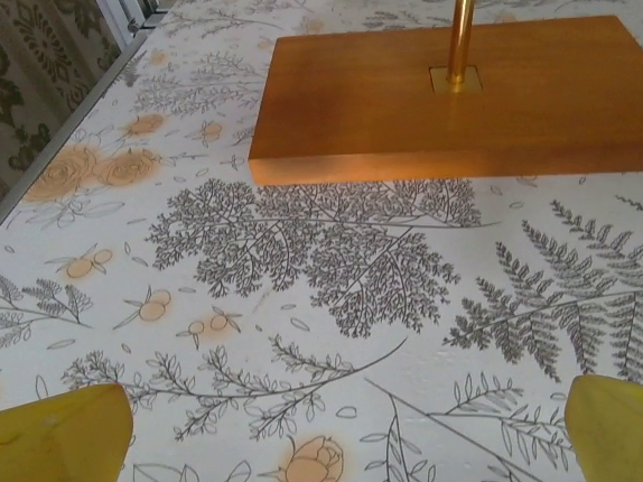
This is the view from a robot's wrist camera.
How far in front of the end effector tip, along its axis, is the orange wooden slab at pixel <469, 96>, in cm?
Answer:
~16.7 cm
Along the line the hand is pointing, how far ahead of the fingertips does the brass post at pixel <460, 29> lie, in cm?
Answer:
~17.0 cm
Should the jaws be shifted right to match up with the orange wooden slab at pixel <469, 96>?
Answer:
yep
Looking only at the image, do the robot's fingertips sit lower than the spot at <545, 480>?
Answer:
nope
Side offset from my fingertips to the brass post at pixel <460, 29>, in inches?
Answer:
2.3 in right
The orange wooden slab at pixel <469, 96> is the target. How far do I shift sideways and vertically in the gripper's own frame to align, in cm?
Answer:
6.6 cm right, 4.1 cm up
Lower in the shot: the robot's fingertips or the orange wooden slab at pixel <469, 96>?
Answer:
the robot's fingertips
